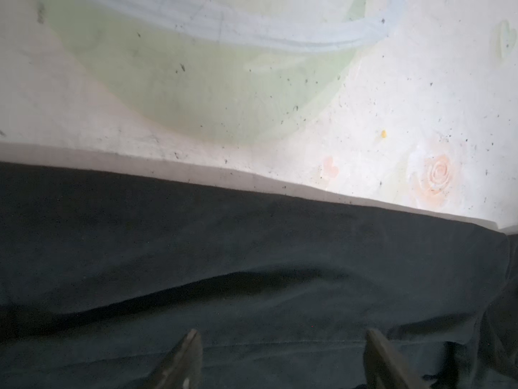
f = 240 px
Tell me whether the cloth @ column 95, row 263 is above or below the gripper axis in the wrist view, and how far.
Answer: Up 0.6 centimetres.
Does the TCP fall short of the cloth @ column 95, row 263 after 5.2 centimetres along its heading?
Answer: No.
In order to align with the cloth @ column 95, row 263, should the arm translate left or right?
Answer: Left.
